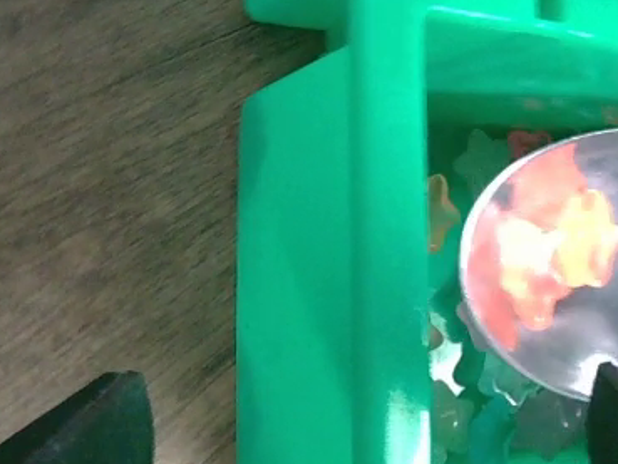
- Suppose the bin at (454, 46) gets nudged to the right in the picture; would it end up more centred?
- No
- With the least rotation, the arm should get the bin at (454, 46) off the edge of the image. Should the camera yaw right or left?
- Left
